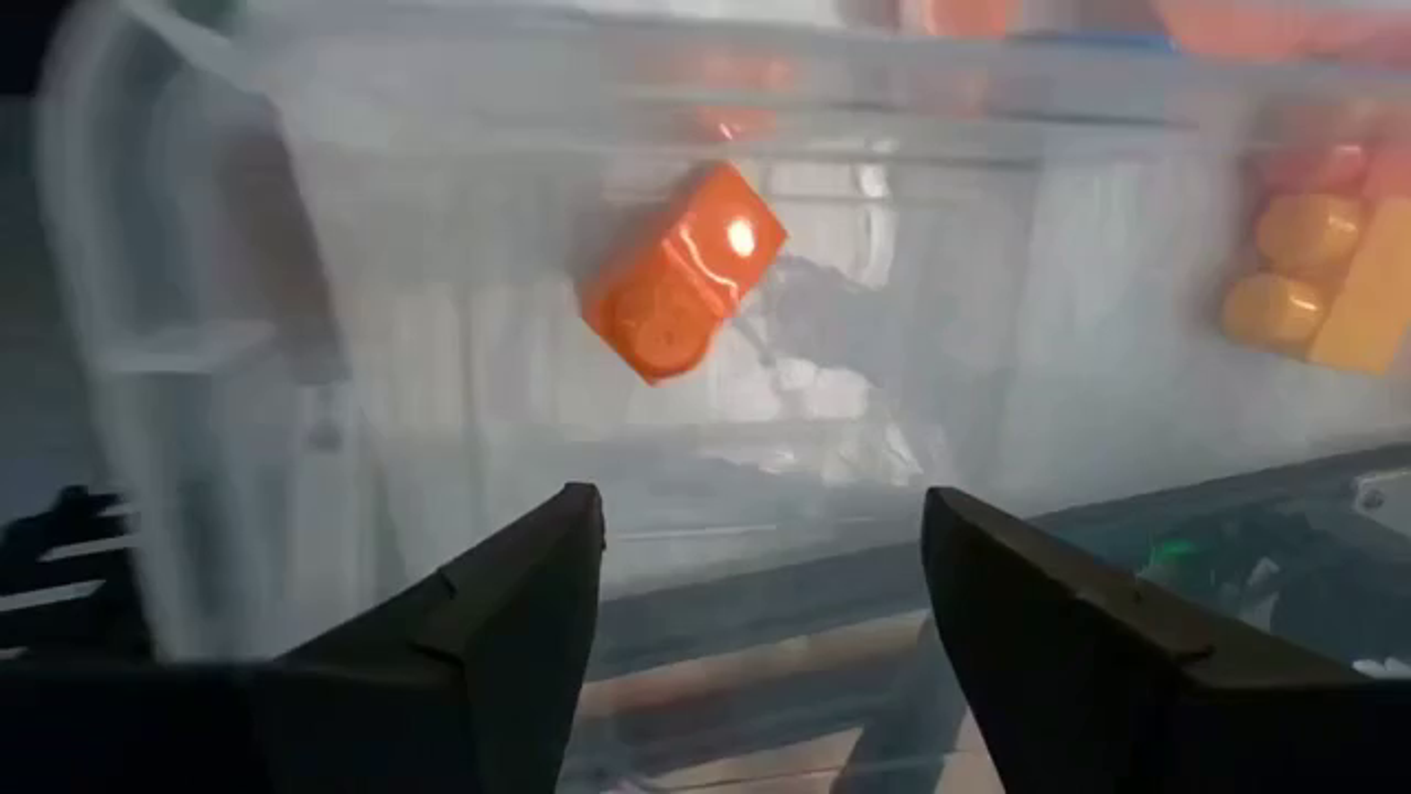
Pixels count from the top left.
> In this picture, how far from the camera is the yellow block near (1370,312)?
a: 69.8 centimetres
b: 43.4 centimetres
c: 27.0 centimetres
d: 16.8 centimetres
c
> Sanity check: how long is the orange block near (664,296) really?
a: 2.9 centimetres
b: 5.8 centimetres
b
> How wide does the orange block near (664,296) measure?
3.1 centimetres
